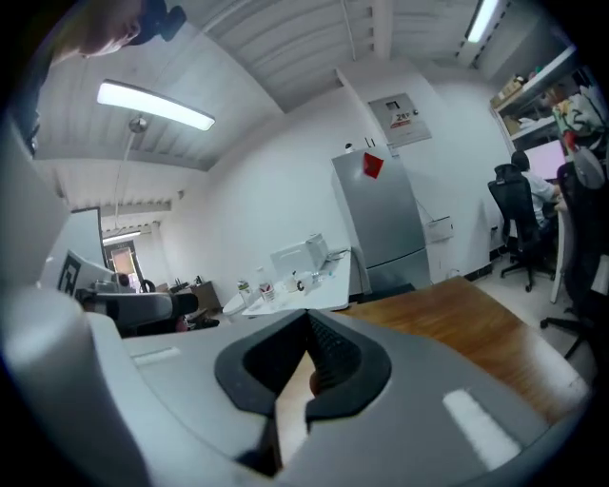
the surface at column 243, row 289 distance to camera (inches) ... 29
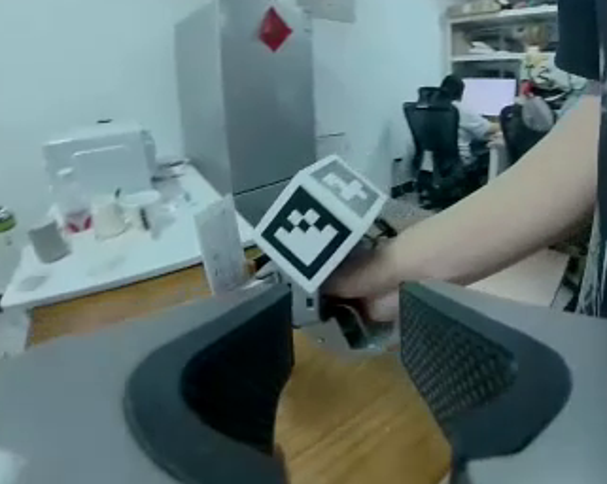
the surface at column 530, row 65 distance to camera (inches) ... 31
